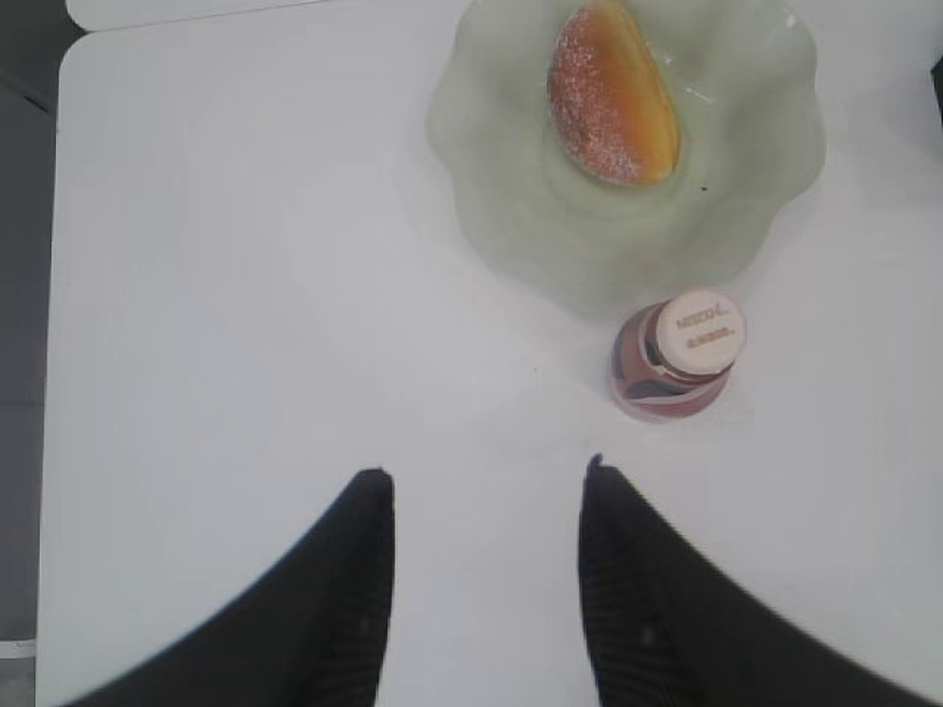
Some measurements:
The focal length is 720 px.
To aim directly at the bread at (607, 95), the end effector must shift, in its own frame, up.
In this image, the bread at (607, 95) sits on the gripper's right.
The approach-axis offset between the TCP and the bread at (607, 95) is 0.319 metres.
